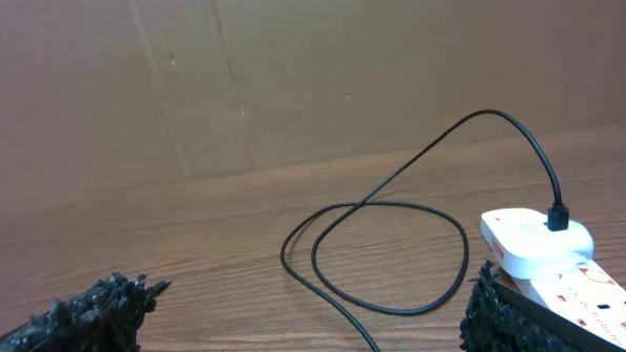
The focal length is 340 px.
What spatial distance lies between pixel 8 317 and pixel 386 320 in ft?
1.44

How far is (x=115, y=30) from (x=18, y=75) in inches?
8.75

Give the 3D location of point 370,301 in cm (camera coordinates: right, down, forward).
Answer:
(5.4, 12.0, 32.7)

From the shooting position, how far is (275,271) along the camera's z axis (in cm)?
38.8

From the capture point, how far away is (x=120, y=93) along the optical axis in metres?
0.62

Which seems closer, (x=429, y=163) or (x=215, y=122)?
(x=429, y=163)

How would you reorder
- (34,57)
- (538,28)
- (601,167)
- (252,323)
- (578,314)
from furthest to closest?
(34,57)
(538,28)
(601,167)
(252,323)
(578,314)

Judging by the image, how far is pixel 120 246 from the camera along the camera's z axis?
1.624 feet

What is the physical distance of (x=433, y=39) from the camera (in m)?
0.55

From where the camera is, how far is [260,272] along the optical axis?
0.39 m

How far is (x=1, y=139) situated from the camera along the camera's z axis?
2.207 feet

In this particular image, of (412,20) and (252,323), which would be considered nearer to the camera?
(252,323)

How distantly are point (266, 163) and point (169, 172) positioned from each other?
0.20 meters

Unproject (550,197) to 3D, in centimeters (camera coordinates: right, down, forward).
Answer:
(29.5, 2.7, 42.4)

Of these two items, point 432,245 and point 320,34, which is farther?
point 320,34

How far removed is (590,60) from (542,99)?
0.09 m

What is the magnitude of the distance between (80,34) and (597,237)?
79.7 centimetres

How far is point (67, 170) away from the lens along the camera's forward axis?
694 millimetres

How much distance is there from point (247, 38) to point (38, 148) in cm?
49.6

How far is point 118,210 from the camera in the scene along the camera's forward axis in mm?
613

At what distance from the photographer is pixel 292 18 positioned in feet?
1.79

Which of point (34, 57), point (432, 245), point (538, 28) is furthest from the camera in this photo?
point (34, 57)

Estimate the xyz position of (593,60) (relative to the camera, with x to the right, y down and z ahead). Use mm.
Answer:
(451, -186, 545)
